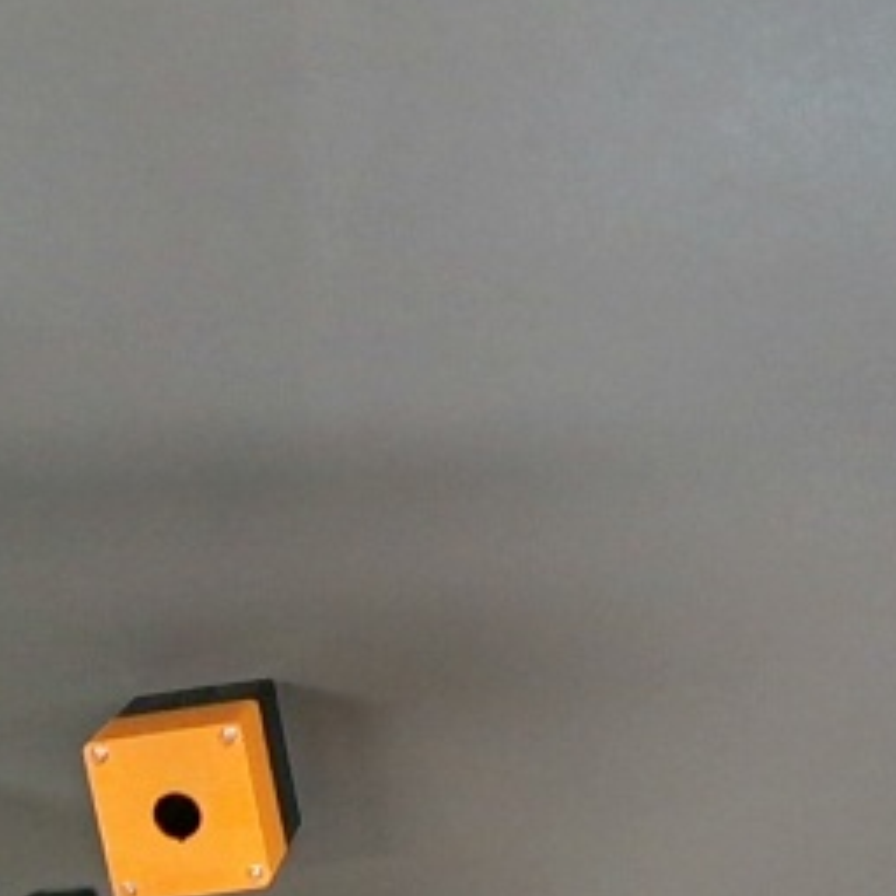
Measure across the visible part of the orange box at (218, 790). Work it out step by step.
True span ≈ 8.8 cm
Edge pixels: (96, 810), (293, 778)
Span in the image = sqrt((293 - 96)^2 + (810 - 778)^2) = 200 px
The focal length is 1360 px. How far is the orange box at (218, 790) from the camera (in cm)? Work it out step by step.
Distance from the camera = focal length * true span / span in the image = 1360 * 8.8 / 200 = 59.8 cm
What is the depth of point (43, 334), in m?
0.63
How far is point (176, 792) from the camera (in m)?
0.60
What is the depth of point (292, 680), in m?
0.65
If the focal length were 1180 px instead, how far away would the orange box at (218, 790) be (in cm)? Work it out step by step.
Distance from the camera = focal length * true span / span in the image = 1180 * 8.8 / 200 = 51.9 cm
